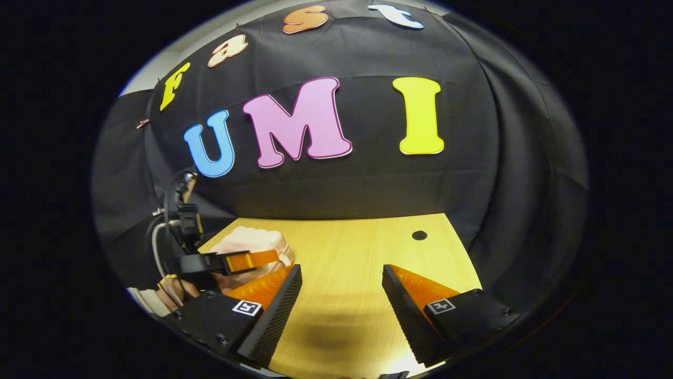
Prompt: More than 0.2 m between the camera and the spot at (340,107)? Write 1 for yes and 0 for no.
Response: 1

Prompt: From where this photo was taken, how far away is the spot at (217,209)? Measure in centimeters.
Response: 80.6 cm

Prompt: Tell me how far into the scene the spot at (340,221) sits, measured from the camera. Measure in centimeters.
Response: 73.8 cm

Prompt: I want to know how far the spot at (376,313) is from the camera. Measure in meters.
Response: 0.299 m

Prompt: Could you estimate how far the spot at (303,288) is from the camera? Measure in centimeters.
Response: 41.2 cm

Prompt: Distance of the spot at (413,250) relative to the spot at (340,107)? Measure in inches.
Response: 22.4 in

